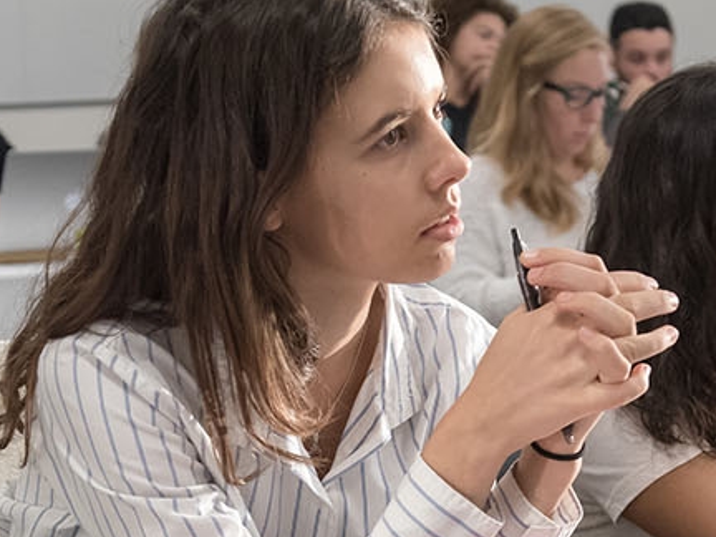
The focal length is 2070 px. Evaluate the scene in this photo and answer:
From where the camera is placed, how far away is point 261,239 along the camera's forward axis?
163 cm

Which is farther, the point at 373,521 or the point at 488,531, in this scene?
the point at 373,521

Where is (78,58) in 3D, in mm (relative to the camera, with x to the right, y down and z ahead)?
(-921, -693, 7005)

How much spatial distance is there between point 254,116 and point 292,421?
239mm

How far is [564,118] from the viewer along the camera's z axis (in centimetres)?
420

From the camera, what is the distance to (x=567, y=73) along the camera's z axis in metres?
4.15

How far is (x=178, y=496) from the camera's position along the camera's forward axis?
1520 mm

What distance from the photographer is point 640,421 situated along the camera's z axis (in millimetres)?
2028

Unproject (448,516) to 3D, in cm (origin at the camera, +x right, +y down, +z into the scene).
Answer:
(6, 17, 141)

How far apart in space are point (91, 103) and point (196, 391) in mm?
5552

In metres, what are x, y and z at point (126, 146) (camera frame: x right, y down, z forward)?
(-0.18, -0.10, 1.67)

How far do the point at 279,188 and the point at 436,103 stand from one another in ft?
0.50

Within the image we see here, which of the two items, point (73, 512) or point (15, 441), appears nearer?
point (73, 512)

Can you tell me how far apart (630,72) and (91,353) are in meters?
4.86

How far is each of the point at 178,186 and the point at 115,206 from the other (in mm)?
67

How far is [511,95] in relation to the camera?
4.24m

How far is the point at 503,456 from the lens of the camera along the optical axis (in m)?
1.42

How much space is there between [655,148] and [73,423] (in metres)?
0.80

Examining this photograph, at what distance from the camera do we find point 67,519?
5.46 feet

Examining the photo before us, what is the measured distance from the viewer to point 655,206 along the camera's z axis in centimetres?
212
